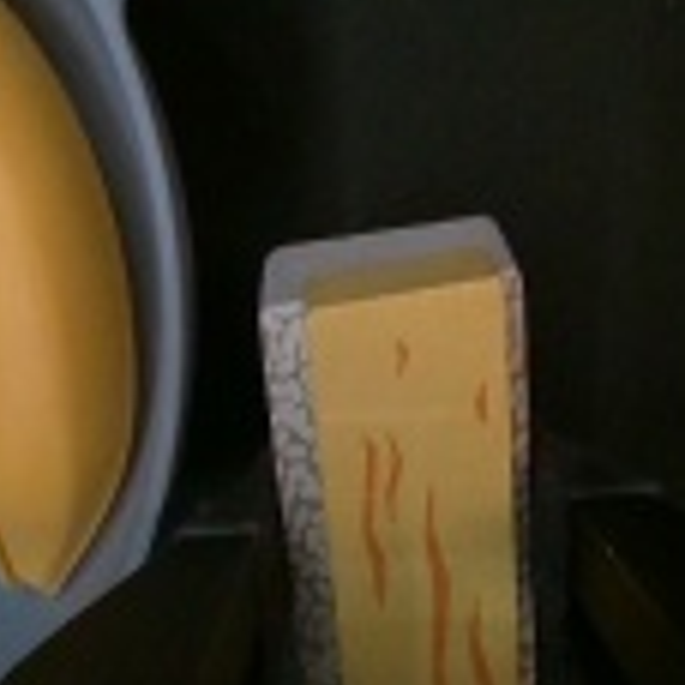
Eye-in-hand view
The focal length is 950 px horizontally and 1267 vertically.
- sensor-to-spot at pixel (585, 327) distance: 17 centimeters
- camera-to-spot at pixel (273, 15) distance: 16 centimeters
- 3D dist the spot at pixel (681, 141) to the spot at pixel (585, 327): 3 centimeters
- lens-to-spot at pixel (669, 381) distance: 17 centimeters
